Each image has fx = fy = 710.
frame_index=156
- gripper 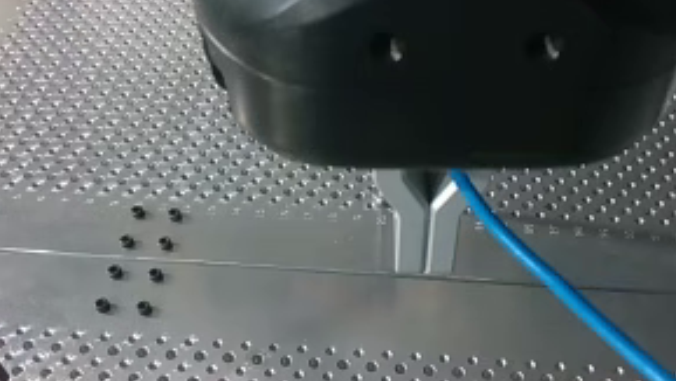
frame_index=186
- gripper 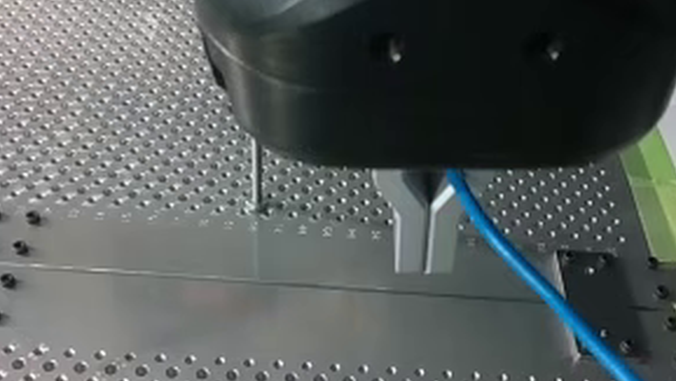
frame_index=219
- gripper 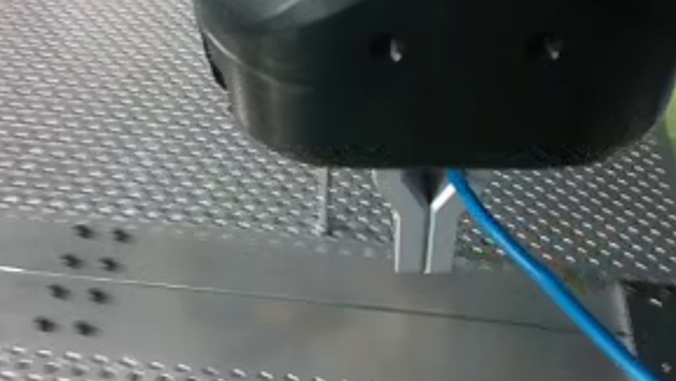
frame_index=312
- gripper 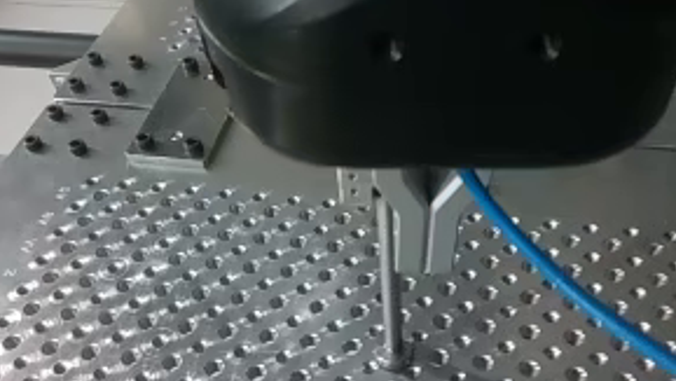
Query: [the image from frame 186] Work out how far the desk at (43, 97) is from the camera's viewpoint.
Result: 66.2 cm.
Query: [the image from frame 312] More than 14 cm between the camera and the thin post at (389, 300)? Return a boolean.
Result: True
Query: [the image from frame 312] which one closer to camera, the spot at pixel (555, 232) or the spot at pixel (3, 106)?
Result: The spot at pixel (555, 232).
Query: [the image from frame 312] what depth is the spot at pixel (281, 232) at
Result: 38.0 cm.
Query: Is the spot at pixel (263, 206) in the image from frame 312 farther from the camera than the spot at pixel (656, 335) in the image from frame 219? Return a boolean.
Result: False
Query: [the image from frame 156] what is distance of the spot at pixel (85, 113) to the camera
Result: 67.1 cm.
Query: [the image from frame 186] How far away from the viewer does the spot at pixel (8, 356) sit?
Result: 48.1 cm.
